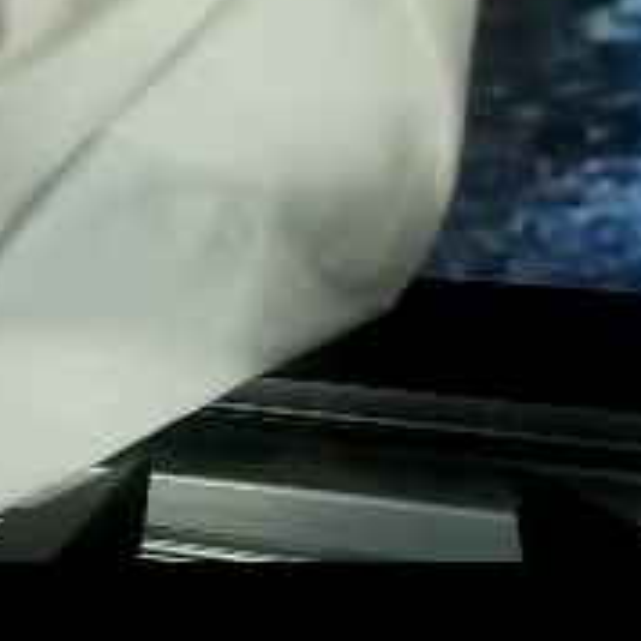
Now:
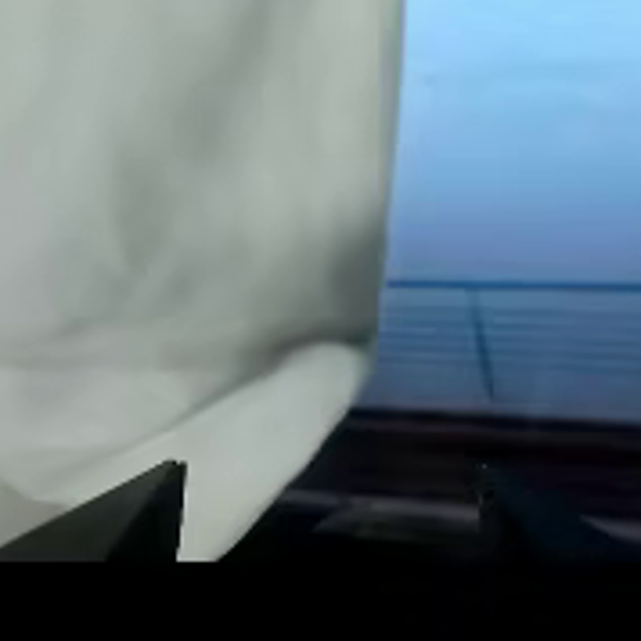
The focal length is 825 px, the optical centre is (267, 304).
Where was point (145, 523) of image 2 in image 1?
on the gripper
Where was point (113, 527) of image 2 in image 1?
on the gripper
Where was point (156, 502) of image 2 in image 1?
on the gripper
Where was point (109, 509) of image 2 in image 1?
on the gripper
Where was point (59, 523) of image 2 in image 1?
on the gripper
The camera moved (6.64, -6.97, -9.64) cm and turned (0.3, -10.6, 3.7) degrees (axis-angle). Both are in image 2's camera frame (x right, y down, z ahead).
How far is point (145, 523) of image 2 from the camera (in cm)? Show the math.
Same point in image 1: it moves with the camera, so can't triangulate
Depth ≈ 14.0 cm
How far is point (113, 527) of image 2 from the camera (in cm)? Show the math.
Same point in image 1: it moves with the camera, so can't triangulate
Depth ≈ 12.7 cm
